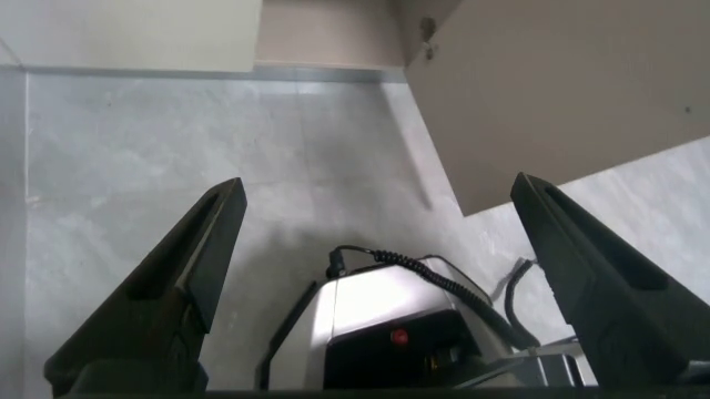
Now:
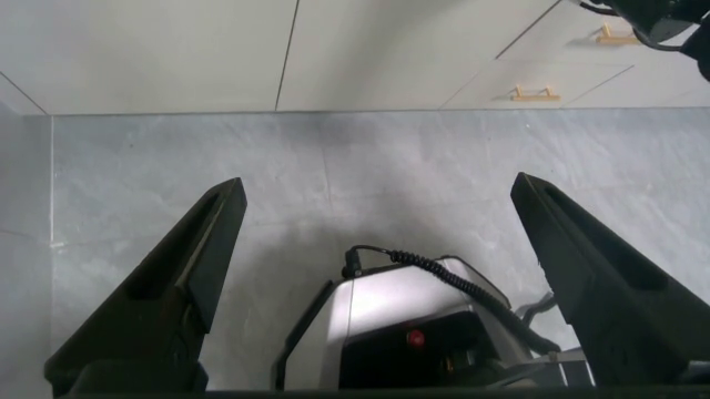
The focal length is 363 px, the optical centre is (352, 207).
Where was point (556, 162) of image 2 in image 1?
hidden
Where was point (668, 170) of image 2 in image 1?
hidden
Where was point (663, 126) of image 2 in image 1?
hidden
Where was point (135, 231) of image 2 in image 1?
[113, 188]
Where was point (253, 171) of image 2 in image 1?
[232, 135]
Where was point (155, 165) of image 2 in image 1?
[133, 125]
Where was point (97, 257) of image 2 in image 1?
[73, 212]
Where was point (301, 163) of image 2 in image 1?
[279, 128]
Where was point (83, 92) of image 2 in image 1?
[59, 39]
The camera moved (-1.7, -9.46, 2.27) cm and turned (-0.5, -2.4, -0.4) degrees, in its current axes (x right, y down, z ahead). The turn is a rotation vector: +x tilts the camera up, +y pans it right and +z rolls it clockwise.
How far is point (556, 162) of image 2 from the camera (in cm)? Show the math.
Same point in image 1: hidden, so can't triangulate
Depth ≈ 110.3 cm
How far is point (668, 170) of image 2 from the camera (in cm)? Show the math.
Same point in image 1: hidden, so can't triangulate
Depth ≈ 128.3 cm
